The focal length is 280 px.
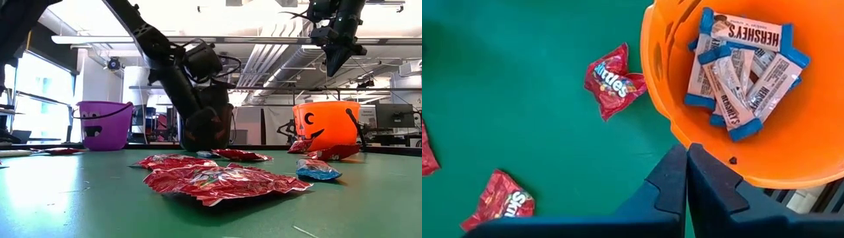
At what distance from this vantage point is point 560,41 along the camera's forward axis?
326 mm

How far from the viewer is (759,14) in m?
0.274

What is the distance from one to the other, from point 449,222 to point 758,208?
1.294ft

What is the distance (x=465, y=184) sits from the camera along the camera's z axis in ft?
1.149

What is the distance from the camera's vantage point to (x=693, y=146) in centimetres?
10.1

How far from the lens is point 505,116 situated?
13.38 inches

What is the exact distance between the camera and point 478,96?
0.344m

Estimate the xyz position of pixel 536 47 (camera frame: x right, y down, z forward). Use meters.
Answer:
(-0.109, -0.082, 0.331)

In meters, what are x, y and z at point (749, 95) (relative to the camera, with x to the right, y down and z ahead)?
(0.121, -0.024, 0.281)

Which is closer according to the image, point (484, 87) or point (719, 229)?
point (719, 229)

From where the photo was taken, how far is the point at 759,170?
0.191 m

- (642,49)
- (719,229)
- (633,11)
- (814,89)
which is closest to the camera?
(719,229)

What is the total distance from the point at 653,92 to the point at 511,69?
22.3 centimetres

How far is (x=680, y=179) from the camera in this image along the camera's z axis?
7.5 cm

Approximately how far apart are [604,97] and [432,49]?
22.4cm

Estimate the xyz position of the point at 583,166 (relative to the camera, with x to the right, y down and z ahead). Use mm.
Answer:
(-55, 53, 329)

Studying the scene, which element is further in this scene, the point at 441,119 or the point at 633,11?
the point at 441,119

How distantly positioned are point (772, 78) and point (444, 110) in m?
0.371

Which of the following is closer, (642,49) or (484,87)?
(642,49)

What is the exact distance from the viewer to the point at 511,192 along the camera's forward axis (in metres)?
0.332

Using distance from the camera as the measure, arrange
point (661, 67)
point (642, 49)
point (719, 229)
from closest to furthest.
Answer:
point (719, 229), point (642, 49), point (661, 67)

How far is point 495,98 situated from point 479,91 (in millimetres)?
21

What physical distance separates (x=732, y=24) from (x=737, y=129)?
0.343 feet
